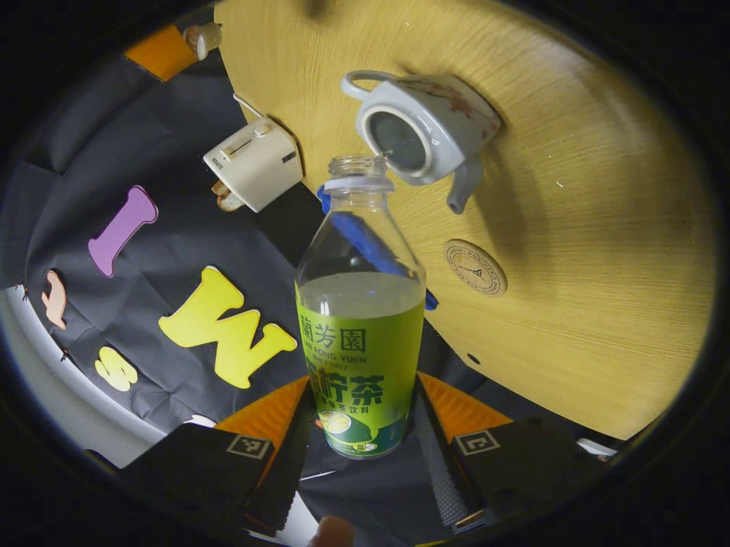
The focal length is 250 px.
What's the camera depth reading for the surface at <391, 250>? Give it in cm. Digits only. 9.6
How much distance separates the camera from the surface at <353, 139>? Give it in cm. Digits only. 26.6
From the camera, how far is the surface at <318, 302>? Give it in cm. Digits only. 9.0
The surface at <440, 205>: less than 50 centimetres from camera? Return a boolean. true
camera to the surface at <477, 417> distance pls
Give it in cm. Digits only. 8.1
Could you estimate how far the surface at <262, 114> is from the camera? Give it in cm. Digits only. 38.1
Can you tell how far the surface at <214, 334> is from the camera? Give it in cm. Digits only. 54.4
